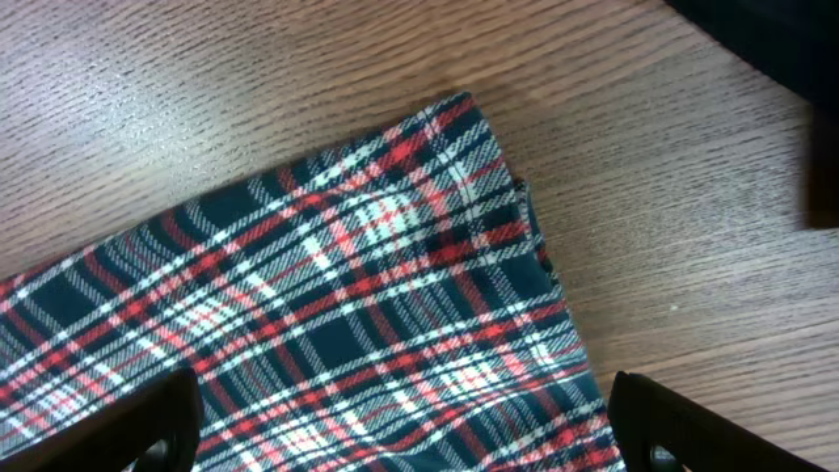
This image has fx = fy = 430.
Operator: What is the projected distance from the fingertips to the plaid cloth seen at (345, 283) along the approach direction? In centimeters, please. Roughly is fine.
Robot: 7 cm
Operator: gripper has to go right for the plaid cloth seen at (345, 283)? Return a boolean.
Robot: false
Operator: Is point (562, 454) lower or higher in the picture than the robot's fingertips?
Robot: lower
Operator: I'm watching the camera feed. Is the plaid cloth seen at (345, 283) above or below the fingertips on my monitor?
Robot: above
